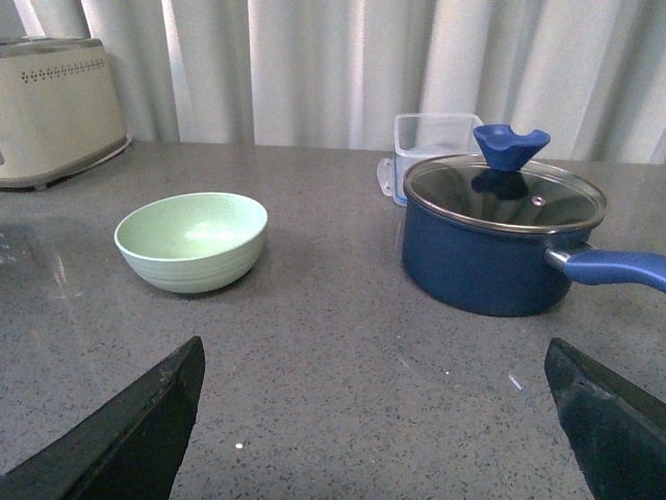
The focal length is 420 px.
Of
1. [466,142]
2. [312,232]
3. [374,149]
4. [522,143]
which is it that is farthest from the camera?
[374,149]

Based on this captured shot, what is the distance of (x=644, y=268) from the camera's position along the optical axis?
0.25 metres

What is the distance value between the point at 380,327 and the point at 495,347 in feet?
0.30

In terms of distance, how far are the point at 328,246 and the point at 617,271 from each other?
274 millimetres

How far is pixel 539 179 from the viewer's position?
0.38m

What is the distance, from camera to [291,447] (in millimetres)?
249

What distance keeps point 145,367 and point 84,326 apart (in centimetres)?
8.2

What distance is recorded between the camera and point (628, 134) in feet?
2.35

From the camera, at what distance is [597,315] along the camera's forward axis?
35.8 centimetres

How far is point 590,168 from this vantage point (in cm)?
69.2

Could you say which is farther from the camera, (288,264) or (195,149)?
(195,149)

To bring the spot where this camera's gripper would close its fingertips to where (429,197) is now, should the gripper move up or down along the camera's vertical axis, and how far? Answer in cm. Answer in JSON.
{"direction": "up", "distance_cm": 7.1}

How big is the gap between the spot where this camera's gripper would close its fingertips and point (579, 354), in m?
0.05

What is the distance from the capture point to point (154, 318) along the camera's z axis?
354mm

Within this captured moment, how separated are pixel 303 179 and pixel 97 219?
29.0cm

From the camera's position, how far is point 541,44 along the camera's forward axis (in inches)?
25.24

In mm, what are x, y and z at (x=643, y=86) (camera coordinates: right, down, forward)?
(509, -276, 674)

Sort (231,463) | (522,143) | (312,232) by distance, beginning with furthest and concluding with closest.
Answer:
(312,232), (522,143), (231,463)

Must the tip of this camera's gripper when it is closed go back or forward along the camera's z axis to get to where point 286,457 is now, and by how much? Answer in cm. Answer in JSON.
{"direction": "forward", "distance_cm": 14.3}

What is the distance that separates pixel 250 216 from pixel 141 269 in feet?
0.41

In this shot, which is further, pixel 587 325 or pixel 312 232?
pixel 312 232

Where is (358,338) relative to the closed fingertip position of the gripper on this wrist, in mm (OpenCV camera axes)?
(12, 44, 233)

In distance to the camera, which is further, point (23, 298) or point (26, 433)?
point (23, 298)

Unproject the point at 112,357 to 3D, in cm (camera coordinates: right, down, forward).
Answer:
(-16.8, 7.8, 31.3)

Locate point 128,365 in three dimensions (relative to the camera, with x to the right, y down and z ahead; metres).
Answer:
(-0.153, 0.082, 0.307)

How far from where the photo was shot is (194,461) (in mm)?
241

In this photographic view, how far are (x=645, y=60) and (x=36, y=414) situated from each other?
0.90 m
